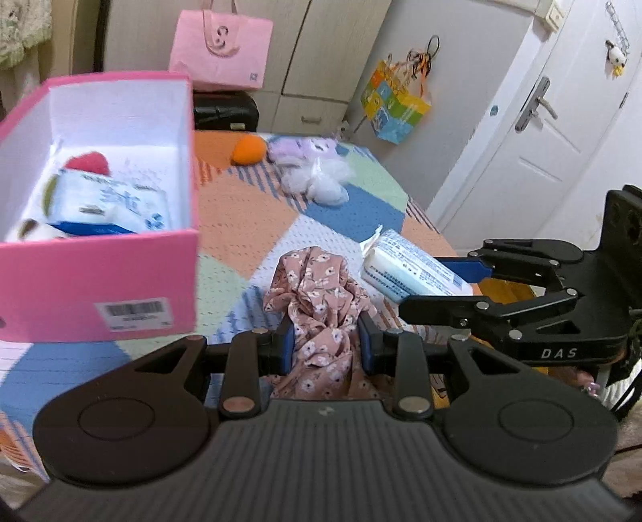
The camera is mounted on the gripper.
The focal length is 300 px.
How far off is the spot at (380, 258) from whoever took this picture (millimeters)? 184
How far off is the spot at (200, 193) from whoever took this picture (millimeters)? 318
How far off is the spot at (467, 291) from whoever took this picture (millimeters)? 189
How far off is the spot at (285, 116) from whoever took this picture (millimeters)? 1168
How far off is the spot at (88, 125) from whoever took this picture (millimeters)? 272
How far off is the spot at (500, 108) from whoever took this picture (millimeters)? 696
